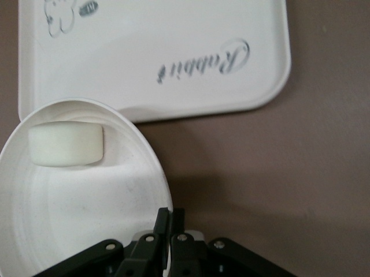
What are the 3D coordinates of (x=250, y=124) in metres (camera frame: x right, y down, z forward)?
(0.053, -0.012, 0.184)

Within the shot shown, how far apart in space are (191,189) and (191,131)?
5.2cm

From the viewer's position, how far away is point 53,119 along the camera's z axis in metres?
0.192

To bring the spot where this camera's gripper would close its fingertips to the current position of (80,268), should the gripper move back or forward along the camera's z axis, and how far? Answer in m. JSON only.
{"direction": "back", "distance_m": 0.069}

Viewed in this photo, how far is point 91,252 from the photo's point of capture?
10.5 centimetres

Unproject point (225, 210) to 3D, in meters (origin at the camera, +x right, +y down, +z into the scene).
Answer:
(0.033, 0.060, 0.187)

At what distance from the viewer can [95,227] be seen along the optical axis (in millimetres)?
196

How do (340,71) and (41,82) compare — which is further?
(41,82)

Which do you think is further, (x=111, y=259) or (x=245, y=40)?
(x=245, y=40)

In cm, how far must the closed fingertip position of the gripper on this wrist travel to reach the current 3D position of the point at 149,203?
2.5

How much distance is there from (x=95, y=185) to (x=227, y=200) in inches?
4.57

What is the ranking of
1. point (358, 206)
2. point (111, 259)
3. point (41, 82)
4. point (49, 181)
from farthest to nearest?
point (41, 82), point (49, 181), point (358, 206), point (111, 259)

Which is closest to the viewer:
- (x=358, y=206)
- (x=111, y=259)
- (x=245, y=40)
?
(x=111, y=259)

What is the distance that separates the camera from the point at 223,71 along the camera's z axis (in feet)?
0.620

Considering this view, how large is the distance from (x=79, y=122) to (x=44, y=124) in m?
0.027

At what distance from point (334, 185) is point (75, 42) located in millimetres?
286

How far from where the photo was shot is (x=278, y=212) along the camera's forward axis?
173mm

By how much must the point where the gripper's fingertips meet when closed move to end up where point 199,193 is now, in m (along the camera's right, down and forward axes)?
(0.022, -0.012, 0.032)

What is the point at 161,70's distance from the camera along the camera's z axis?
0.210m

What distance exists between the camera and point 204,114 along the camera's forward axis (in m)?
0.193

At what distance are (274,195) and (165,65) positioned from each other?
0.483ft

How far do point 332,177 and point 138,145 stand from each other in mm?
148

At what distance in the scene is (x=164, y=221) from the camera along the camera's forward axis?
14.0 centimetres

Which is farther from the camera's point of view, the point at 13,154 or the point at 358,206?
the point at 13,154

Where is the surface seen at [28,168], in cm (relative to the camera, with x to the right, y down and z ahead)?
(-14.5, 2.6, 20.3)

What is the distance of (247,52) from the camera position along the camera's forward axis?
0.183 m

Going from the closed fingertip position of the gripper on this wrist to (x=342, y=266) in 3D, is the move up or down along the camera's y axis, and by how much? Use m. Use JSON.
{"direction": "down", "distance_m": 0.030}
